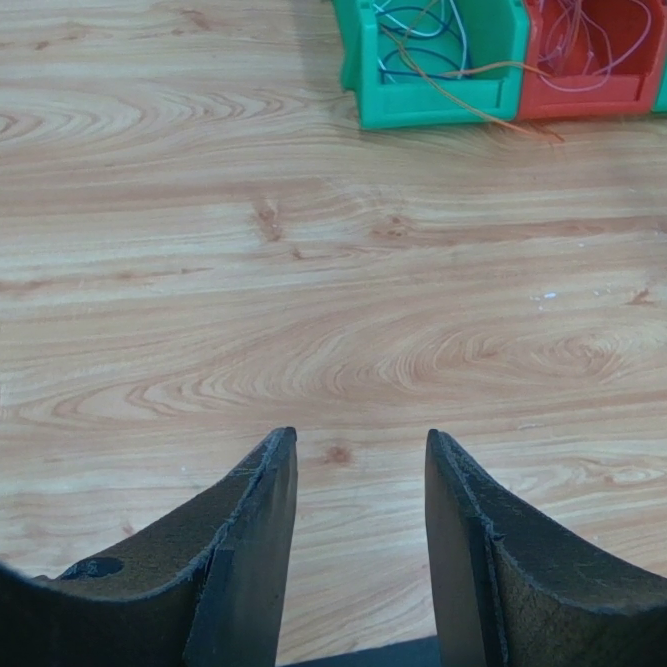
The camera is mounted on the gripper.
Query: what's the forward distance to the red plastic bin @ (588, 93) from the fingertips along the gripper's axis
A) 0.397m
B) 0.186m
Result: A)
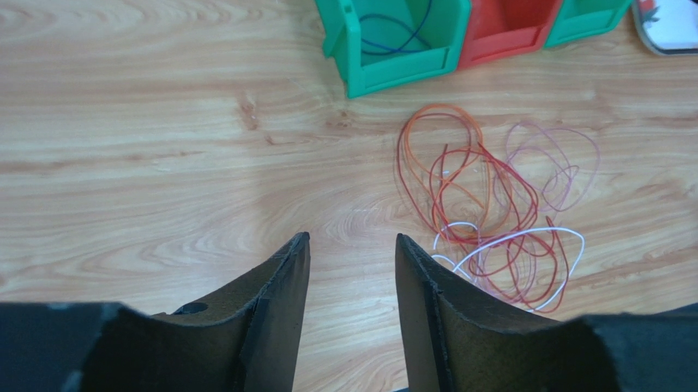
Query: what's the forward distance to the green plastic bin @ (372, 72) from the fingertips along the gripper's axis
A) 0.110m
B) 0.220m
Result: B)
